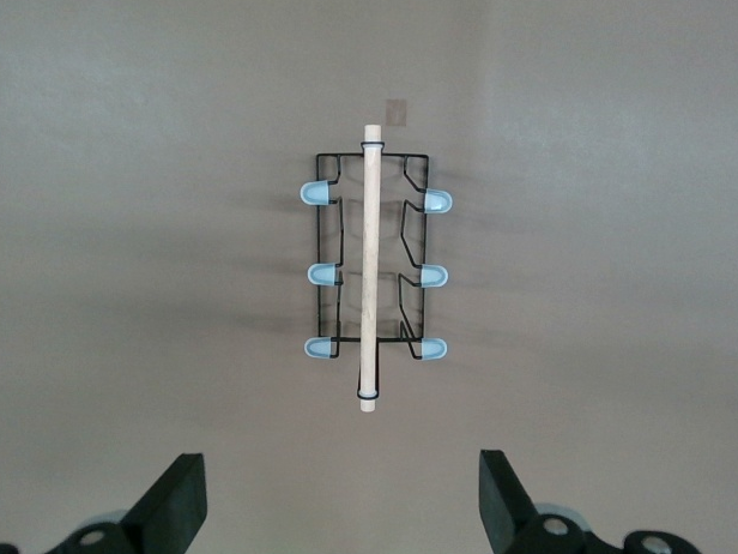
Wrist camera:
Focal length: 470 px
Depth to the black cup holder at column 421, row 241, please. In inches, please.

about 22.3 inches

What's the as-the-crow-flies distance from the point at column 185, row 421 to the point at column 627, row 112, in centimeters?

about 67.2 centimeters

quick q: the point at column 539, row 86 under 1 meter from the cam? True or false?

true

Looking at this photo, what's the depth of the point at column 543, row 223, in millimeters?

about 561 millimeters

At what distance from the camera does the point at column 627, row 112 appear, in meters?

about 0.534 meters

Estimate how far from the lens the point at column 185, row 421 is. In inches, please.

about 24.3 inches

